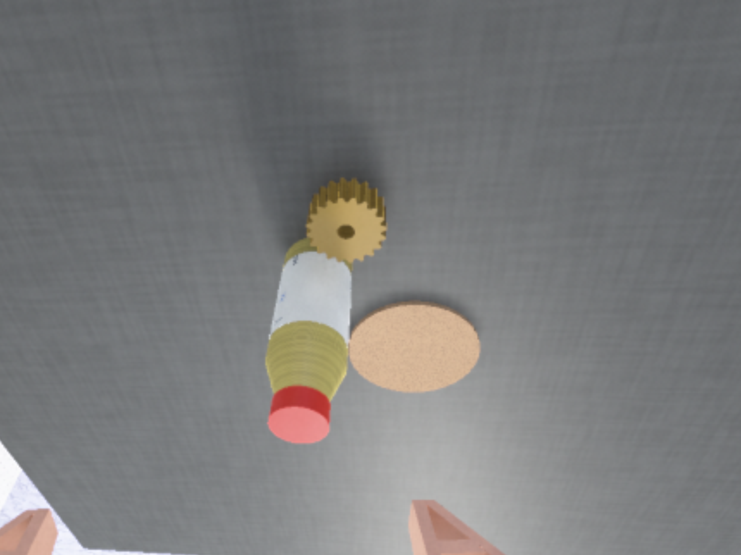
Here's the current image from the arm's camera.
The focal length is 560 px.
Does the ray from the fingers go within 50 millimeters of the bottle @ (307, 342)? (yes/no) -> no
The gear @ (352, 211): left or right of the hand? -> right
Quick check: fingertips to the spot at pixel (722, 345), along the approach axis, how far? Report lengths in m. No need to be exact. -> 0.23 meters
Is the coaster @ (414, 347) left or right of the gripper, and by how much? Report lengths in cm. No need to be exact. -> 10 centimeters right
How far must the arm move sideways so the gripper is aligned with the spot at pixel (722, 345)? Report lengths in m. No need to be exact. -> 0.30 meters right
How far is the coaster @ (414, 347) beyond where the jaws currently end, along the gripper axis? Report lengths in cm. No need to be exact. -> 26 centimeters
